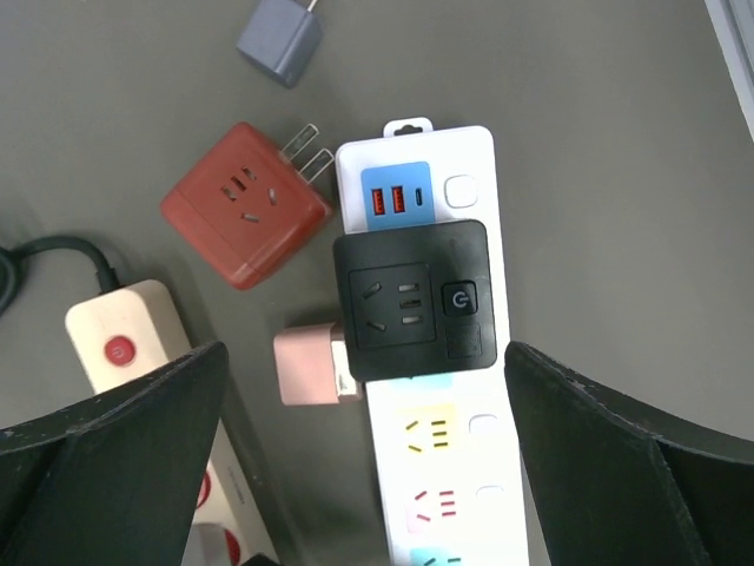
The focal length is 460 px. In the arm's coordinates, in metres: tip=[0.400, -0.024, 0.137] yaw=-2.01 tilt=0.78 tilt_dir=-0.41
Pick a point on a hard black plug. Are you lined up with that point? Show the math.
Hard black plug: pixel (411, 298)
Spot straight below the gripper: (368, 330)
Offset right in the image ≈ 0.016 m
Offset up in the image ≈ 0.013 m
Image right, in the arm's axes = (cos(yaw), sin(yaw)) = (cos(-2.01), sin(-2.01)) = (-0.425, -0.905)
Image up, in the arm's axes = (-sin(yaw), cos(yaw)) = (0.905, -0.425)
Move = offset right × image right + offset up × image up = 0.016 × (-0.425, -0.905) + 0.013 × (0.905, -0.425) = (0.005, -0.020) m
Target = tip + move = (0.400, -0.024) + (0.005, -0.020) = (0.405, -0.044) m
Length of the move = √(0.005² + (-0.020)²) = 0.021 m
Lined up (within 0.02 m)? 0.021 ≥ 0.02, so no
